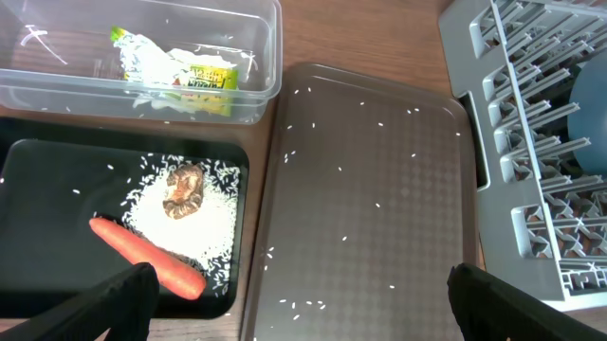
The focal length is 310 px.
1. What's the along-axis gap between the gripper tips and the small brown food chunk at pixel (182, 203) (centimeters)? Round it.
21 cm in the pointing direction.
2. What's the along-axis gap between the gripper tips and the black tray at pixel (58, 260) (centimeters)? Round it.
17 cm in the pointing direction.
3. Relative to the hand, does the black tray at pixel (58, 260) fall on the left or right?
Left, judging by the image.
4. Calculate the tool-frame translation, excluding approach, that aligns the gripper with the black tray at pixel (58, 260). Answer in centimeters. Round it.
Move the gripper 26 cm left and 15 cm down.
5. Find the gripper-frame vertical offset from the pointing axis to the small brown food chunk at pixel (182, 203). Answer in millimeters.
You'd move 106 mm down.
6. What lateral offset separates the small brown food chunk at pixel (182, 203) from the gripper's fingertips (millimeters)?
Estimate: 134 mm left.
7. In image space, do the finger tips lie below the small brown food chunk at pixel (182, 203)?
Yes.
